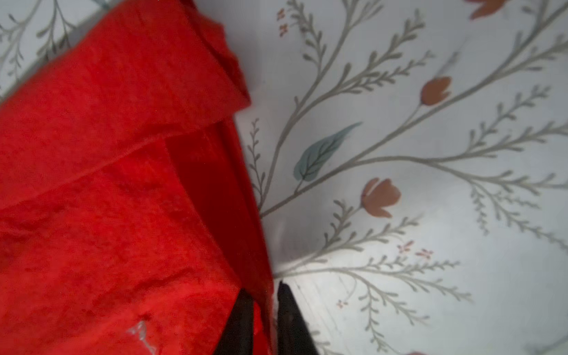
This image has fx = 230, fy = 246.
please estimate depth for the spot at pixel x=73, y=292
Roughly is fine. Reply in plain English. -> The distance between the lens and the spot at pixel x=73, y=292 is 11 cm.
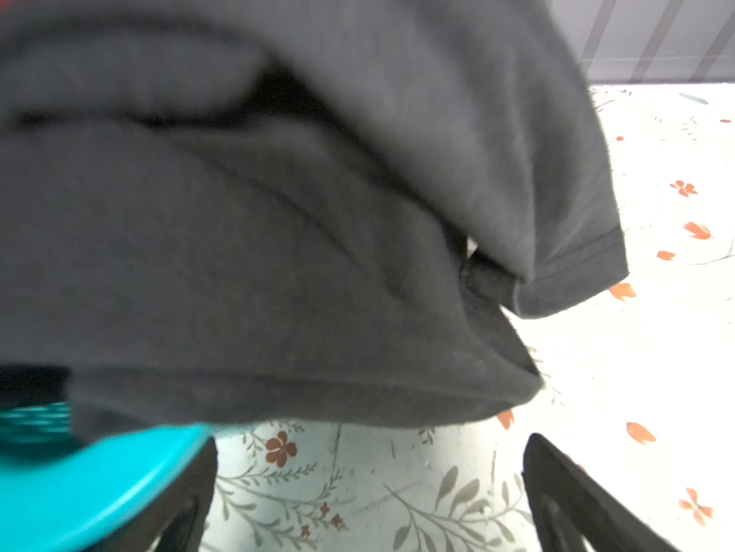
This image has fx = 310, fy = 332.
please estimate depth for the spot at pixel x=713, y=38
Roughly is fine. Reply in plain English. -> The distance between the lens and the spot at pixel x=713, y=38 is 30 cm.
